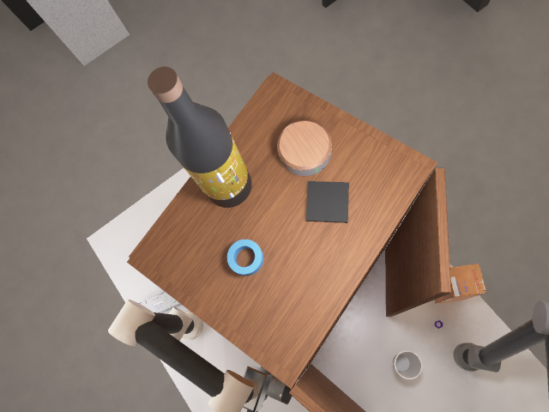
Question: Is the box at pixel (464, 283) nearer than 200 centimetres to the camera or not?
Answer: yes

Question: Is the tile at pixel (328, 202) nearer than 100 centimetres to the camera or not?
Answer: yes

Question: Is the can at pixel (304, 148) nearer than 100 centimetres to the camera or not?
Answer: yes

